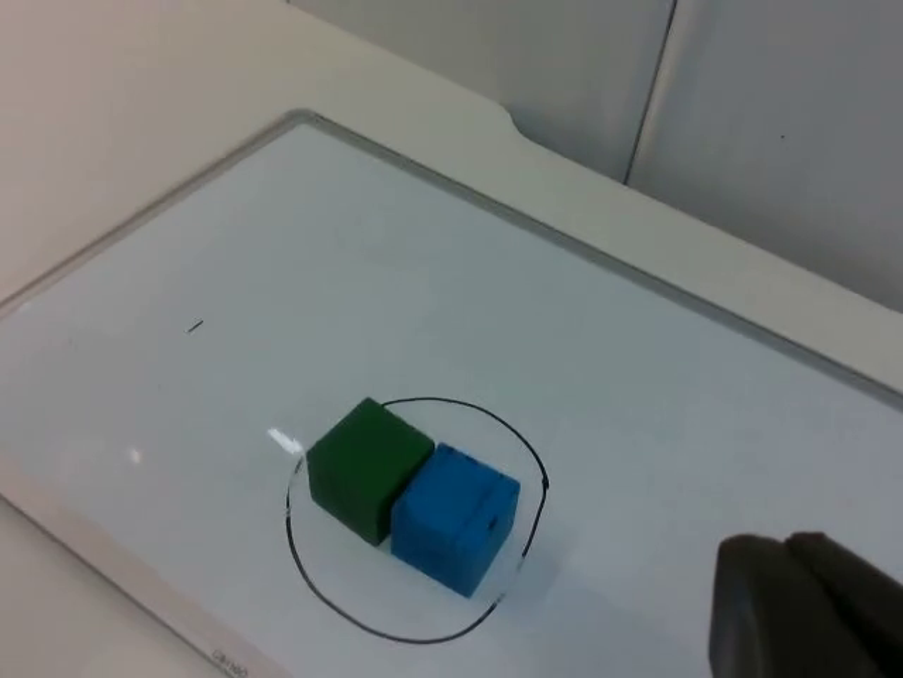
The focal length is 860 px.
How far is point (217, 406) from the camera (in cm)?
52.6
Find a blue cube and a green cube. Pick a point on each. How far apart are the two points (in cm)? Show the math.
Blue cube: at (453, 516), depth ≈ 42.8 cm
Green cube: at (361, 465), depth ≈ 44.5 cm
Difference across the image ≈ 5.3 cm
Depth difference = 44.5 − 42.8 = 1.7 cm
Total distance = √(difference across the image² + depth difference²) = √(5.3² + 1.7²) = 5.6 cm
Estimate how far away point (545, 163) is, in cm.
71.7
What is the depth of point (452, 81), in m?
0.79
